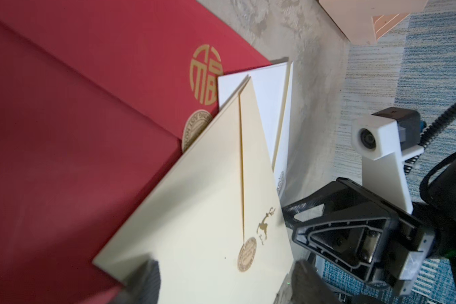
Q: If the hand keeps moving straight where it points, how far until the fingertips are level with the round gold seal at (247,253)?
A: About 5.6 centimetres.
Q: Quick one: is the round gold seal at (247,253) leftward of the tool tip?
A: No.
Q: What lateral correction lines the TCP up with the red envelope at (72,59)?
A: Left 4.1 centimetres.
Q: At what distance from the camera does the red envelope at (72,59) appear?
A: About 6.0 centimetres.
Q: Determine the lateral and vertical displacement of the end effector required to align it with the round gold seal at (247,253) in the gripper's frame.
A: Right 1.4 centimetres, down 6.1 centimetres.
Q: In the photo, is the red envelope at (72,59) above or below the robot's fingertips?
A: Above.
